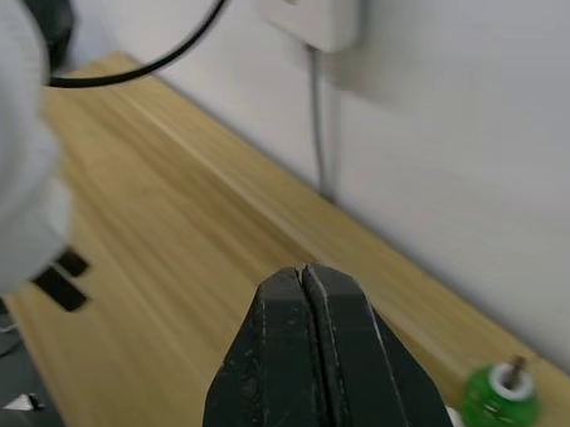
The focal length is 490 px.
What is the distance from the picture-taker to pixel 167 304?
425 millimetres

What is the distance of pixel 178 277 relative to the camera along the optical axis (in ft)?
1.456

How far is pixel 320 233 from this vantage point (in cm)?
46.4

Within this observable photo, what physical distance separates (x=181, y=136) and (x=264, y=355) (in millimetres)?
551

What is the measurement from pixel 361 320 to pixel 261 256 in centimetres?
38.1

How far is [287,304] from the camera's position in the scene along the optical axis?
78 millimetres

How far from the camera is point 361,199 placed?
1.580ft

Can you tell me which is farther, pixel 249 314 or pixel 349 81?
pixel 349 81

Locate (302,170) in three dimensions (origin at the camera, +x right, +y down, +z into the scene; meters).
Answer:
(0.018, -0.045, 0.538)

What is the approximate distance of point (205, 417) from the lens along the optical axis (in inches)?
2.53

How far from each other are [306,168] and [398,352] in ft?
1.514

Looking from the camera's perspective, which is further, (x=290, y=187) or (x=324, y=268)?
(x=290, y=187)

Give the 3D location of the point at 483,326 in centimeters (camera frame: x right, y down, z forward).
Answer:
(15.3, 8.8, 38.3)

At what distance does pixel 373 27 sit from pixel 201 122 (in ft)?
1.008

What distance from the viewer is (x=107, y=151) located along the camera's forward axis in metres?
0.585

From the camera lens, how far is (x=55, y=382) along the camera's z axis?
38.1cm

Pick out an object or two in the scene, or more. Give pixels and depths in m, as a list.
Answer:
- spare green bottle (501, 398): 0.301 m

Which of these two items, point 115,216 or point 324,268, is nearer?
point 324,268
